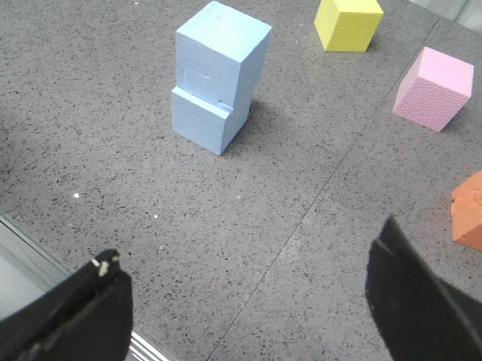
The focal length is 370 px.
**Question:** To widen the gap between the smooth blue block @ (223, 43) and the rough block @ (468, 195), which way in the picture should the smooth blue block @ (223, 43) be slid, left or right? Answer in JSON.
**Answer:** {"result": "left"}

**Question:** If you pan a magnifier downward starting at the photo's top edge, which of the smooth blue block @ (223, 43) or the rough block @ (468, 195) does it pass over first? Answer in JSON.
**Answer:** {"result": "the smooth blue block"}

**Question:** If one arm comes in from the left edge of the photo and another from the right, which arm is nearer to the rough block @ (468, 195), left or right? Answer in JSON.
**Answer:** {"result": "right"}

